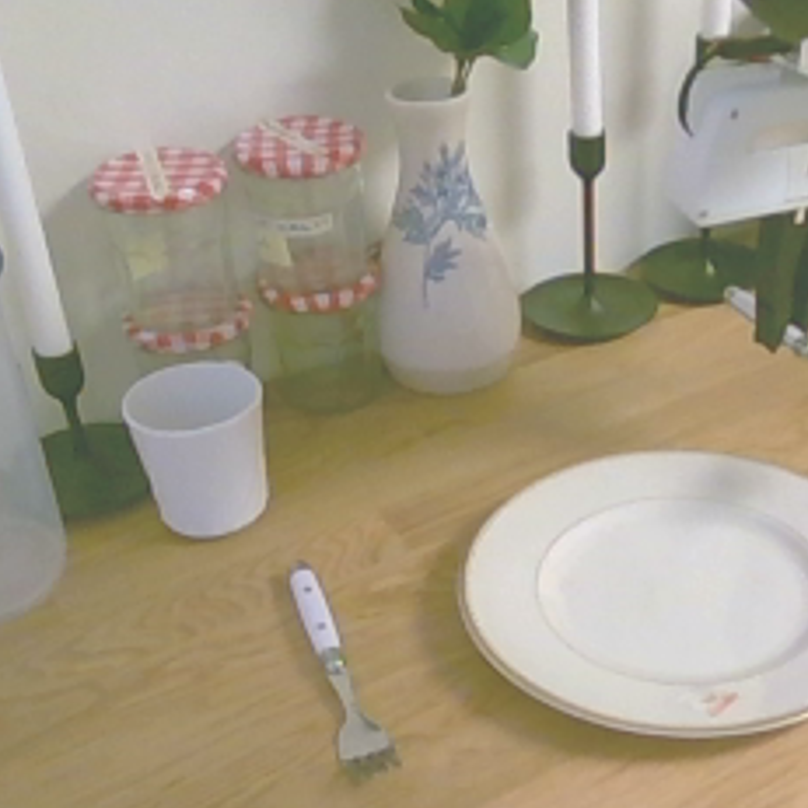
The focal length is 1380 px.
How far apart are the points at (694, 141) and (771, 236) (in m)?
0.102
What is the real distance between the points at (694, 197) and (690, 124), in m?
0.038
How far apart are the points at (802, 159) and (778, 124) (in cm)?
2.9
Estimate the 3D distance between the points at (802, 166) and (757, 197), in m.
0.032
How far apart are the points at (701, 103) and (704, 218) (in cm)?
6.1
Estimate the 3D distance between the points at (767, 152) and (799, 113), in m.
0.026
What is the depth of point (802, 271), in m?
0.821
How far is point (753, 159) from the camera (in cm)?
74.2
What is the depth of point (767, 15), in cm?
60.2
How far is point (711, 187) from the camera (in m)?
0.738
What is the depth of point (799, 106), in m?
0.737
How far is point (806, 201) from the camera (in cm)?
78.0
